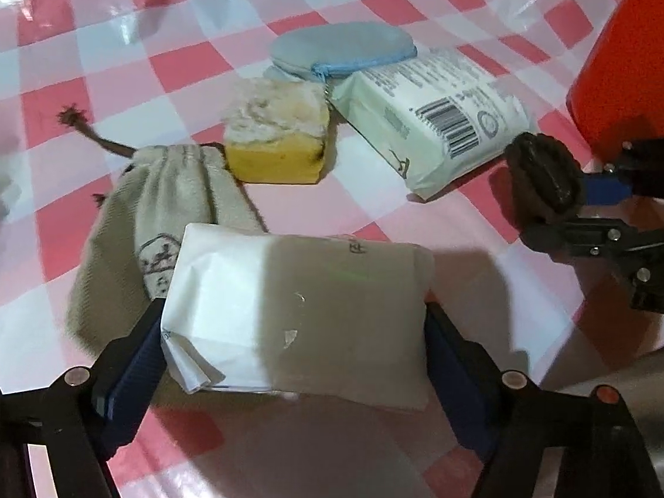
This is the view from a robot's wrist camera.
1. Does the yellow sponge stretch wider than 0.08 m? Yes or no?
no
2. the light blue oval pouch vs the white tissue pack located at (259, 311), which is further away
the light blue oval pouch
3. Tell me the distance between the camera and the yellow sponge. No need to be exact.
0.18 m
